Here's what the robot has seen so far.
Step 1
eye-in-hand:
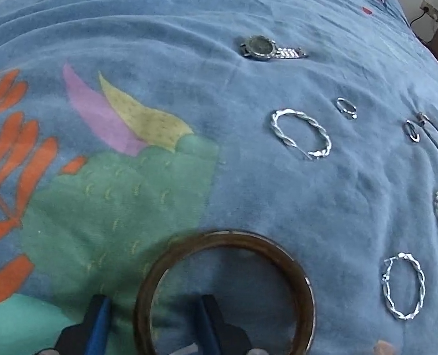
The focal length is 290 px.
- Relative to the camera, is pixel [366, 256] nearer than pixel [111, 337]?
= Nope.
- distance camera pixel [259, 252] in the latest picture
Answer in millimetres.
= 118
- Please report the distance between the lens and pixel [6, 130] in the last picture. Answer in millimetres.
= 122
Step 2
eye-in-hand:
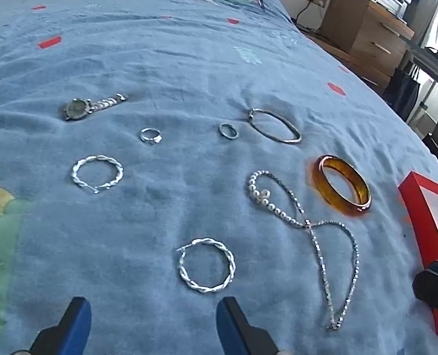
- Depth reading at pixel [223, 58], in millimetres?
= 462
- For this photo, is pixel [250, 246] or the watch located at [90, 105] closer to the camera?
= pixel [250, 246]
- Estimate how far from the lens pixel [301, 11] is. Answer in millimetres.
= 1736
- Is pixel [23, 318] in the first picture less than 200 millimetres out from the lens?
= Yep.
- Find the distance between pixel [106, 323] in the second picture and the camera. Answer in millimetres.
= 139
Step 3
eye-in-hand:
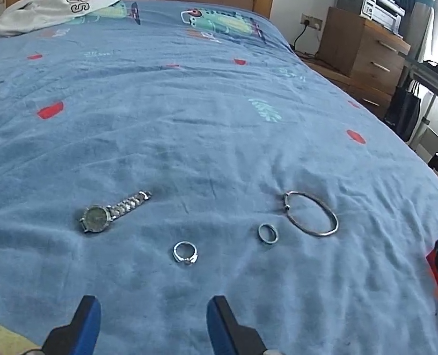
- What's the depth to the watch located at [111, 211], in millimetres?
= 234
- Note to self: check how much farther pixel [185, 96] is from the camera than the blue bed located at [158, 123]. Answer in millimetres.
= 99
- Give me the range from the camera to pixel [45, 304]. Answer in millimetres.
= 156
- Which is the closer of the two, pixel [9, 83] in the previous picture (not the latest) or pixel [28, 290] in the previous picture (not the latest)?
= pixel [28, 290] in the previous picture (not the latest)
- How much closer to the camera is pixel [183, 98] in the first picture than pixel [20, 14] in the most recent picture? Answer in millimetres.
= 759
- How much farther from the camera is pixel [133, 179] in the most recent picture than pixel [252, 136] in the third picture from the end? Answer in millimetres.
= 117
